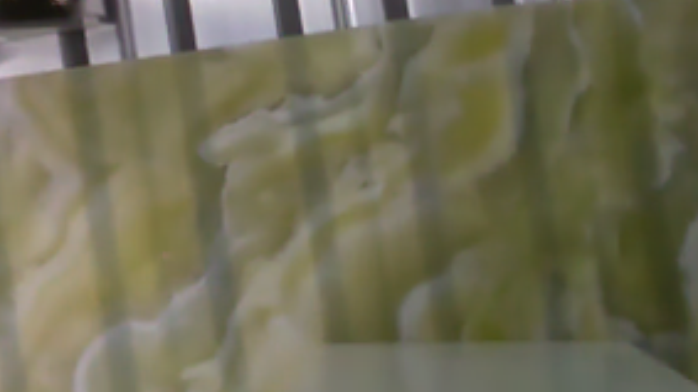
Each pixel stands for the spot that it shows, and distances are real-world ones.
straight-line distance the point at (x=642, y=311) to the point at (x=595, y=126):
6.9 centimetres
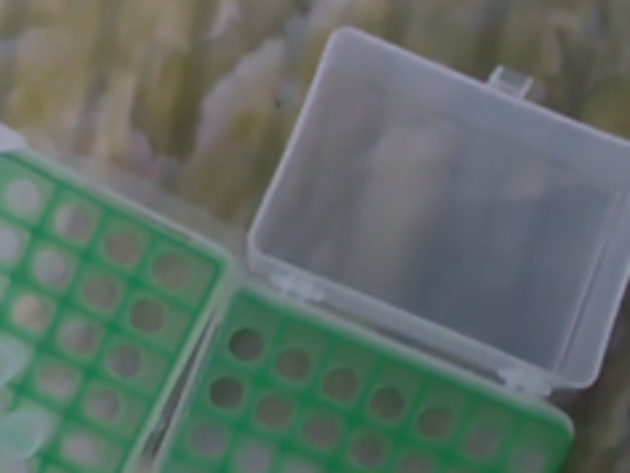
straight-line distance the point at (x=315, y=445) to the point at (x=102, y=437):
7.1 centimetres
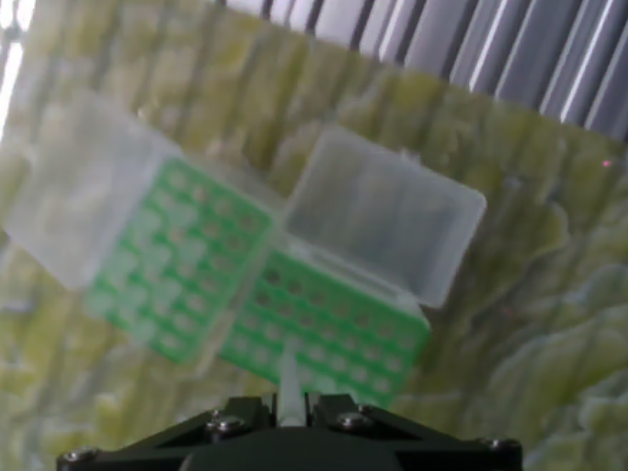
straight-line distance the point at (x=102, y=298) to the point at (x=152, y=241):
5.3 centimetres
